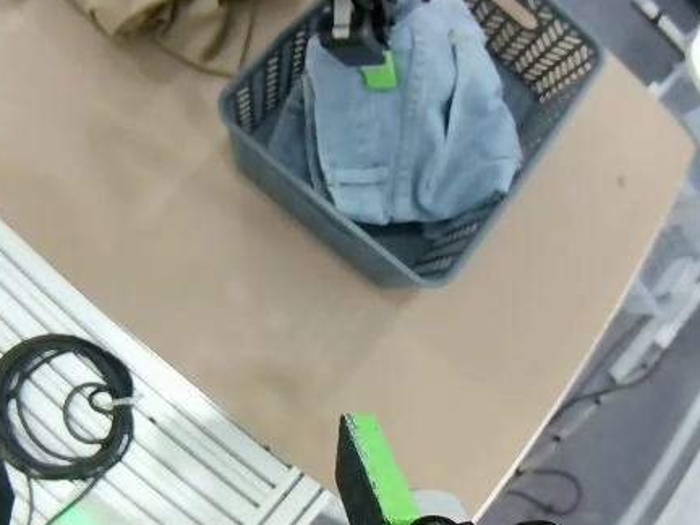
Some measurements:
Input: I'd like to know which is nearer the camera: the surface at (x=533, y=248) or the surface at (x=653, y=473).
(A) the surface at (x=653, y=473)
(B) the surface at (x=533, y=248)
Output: B
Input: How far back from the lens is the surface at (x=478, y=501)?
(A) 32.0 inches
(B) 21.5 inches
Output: B
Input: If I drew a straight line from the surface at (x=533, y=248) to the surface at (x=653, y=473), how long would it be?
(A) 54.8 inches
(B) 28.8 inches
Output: A
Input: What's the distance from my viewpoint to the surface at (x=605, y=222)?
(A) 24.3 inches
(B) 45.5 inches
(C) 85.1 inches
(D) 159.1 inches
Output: A
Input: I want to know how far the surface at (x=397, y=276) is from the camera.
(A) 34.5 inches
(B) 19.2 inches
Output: B
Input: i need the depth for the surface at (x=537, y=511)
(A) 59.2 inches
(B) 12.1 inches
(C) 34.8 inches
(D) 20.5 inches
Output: A
